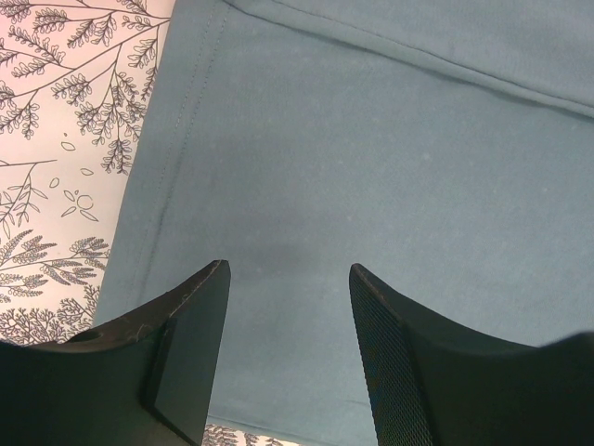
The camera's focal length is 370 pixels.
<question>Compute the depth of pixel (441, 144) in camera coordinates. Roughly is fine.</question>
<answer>around 19 cm</answer>
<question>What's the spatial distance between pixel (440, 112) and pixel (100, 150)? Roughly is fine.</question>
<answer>around 18 cm</answer>
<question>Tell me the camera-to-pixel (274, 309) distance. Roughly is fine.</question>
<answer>around 21 cm</answer>
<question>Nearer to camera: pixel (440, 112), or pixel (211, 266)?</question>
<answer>pixel (211, 266)</answer>
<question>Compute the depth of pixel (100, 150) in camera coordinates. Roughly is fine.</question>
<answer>around 18 cm</answer>
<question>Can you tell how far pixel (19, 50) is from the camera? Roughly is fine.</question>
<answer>around 17 cm</answer>
